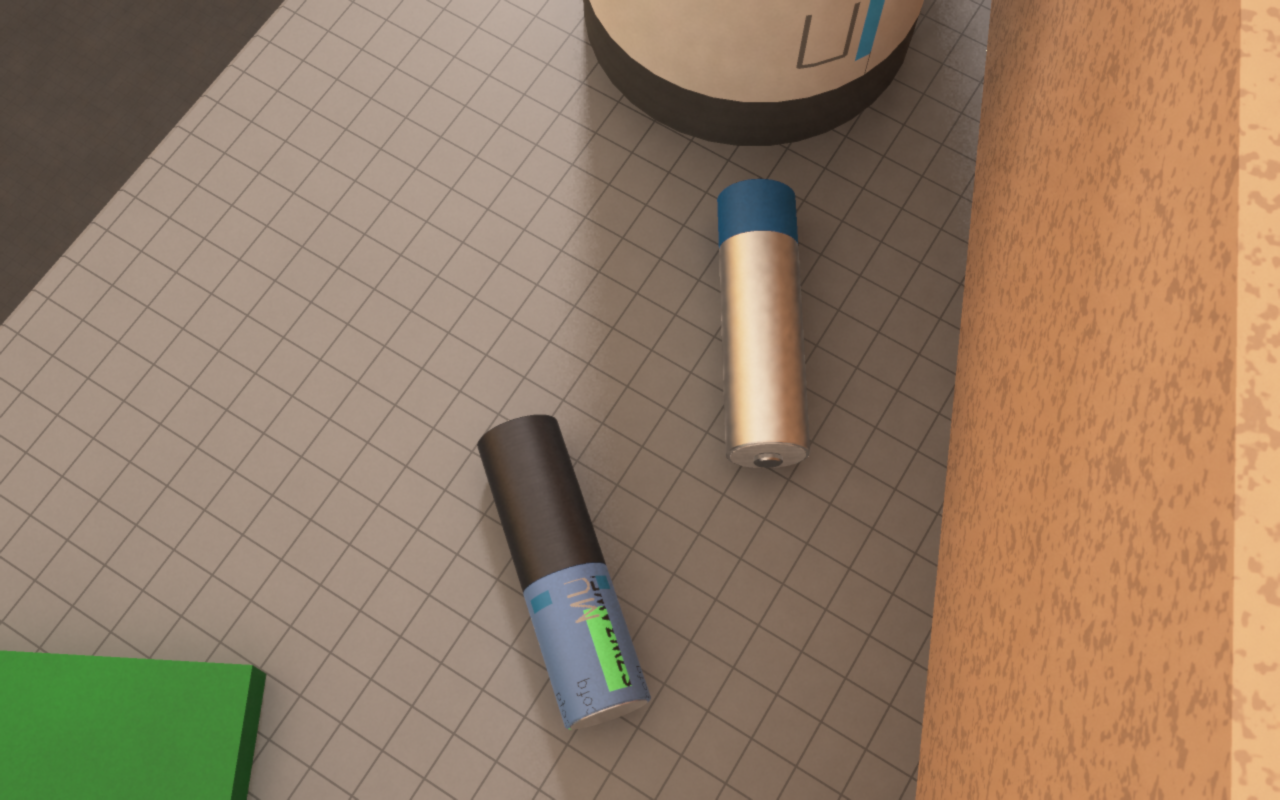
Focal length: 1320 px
please estimate depth for the battery at (562, 572)
about 8.2 inches
Is the camera more than 10 inches away from point (1255, 660)? Return a boolean.
false
How far back from the lens is point (984, 721)?
about 6.8 inches
